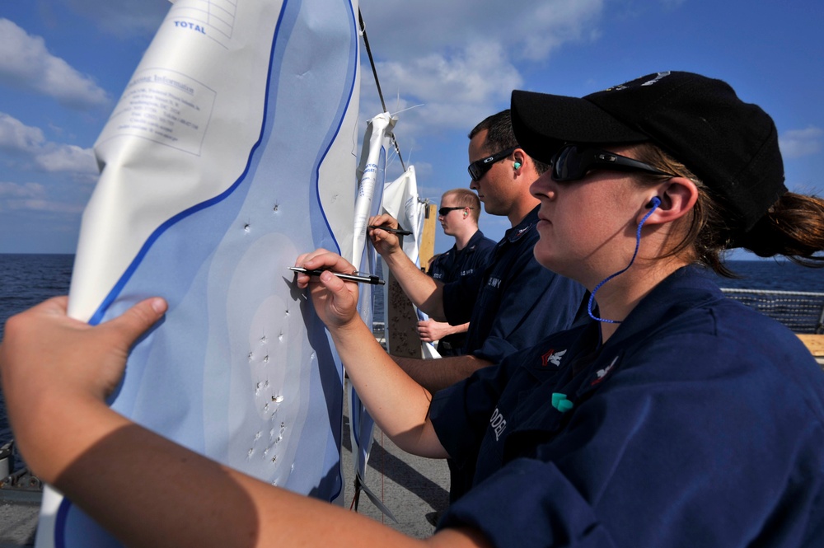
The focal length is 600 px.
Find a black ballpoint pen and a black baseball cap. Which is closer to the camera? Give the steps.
Black ballpoint pen: pixel (341, 275), depth: about 78.4 cm
Black baseball cap: pixel (675, 130), depth: about 59.4 cm
Depths: 59.4 < 78.4
Answer: black baseball cap
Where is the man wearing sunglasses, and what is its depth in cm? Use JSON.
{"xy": [497, 288], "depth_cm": 120.4}
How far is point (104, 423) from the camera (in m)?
0.431
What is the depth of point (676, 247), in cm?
63.1
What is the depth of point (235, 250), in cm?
65.2
